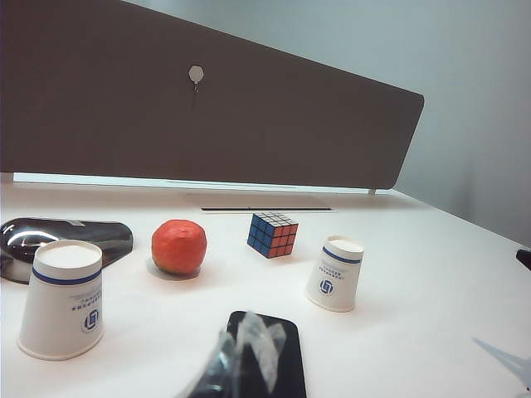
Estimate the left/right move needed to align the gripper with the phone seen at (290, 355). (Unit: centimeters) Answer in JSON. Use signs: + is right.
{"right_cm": 2.6}

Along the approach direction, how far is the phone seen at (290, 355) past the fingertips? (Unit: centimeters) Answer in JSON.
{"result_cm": 20.0}

